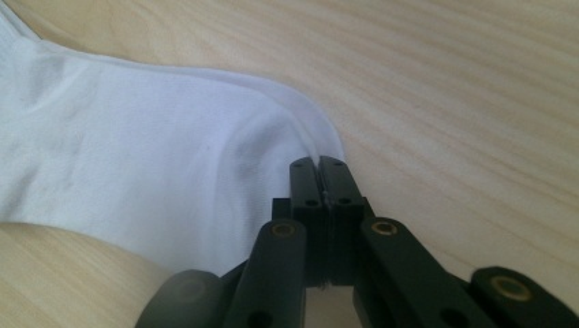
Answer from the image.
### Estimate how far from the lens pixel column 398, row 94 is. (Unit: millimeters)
128 millimeters

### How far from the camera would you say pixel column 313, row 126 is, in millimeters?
115 millimeters

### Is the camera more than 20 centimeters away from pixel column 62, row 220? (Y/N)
N

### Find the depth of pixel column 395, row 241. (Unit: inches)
2.6 inches

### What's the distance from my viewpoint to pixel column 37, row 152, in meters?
0.145 meters

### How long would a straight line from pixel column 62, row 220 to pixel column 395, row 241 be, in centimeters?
16.0 centimeters

